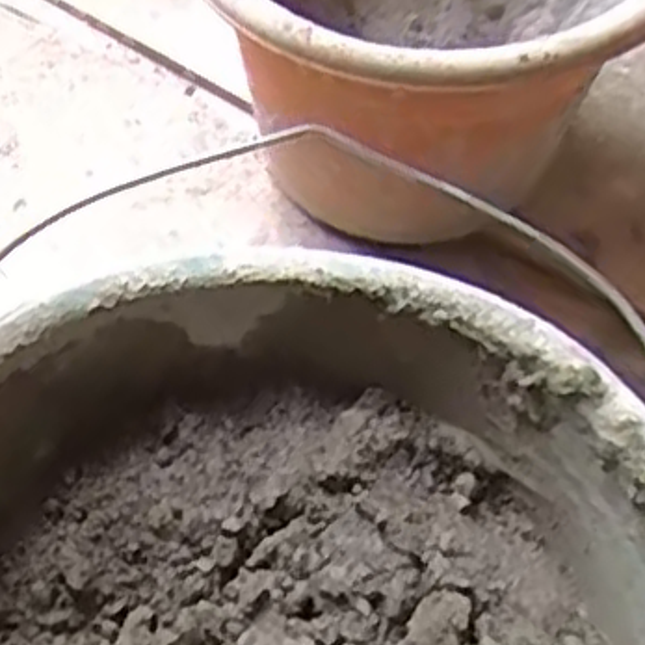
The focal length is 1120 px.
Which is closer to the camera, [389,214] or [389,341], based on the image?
[389,341]

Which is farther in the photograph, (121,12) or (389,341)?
(121,12)

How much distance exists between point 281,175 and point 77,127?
0.433 feet

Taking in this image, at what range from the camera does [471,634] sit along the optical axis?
346 millimetres

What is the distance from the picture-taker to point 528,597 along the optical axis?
0.361 meters

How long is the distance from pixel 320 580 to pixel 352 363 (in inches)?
2.93

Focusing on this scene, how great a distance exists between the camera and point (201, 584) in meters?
0.358

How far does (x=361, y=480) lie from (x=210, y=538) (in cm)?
5.3

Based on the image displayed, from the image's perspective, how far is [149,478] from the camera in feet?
1.229

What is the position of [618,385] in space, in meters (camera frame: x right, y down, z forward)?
(0.090, 0.019, 0.353)

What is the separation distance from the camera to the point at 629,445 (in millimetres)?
342

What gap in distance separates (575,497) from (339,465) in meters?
0.076

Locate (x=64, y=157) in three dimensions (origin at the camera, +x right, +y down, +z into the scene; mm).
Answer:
(-149, -96, 638)

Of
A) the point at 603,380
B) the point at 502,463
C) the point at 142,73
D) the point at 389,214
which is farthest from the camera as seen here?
the point at 142,73

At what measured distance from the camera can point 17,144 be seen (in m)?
0.639

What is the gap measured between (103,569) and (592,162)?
42.3cm

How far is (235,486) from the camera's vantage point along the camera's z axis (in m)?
0.376

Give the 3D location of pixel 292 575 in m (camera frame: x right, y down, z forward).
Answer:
(-0.010, 0.081, 0.362)

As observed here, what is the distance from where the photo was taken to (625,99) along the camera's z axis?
68.3cm

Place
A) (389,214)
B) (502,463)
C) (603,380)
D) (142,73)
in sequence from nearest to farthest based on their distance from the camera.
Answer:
(603,380)
(502,463)
(389,214)
(142,73)

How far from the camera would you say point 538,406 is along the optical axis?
1.200 feet

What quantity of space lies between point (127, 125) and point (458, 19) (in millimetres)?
198

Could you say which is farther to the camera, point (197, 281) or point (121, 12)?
point (121, 12)
